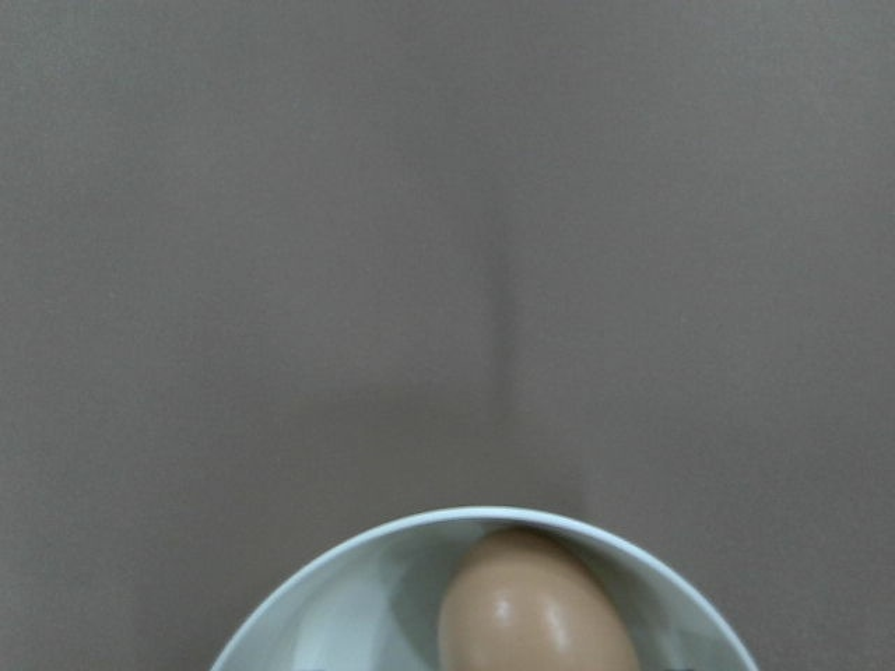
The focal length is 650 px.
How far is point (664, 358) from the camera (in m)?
0.17
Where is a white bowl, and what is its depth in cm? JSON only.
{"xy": [358, 611], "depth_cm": 16.1}
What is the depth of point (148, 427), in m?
0.17
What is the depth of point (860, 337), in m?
0.17
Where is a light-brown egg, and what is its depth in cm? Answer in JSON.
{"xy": [523, 607], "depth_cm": 13.9}
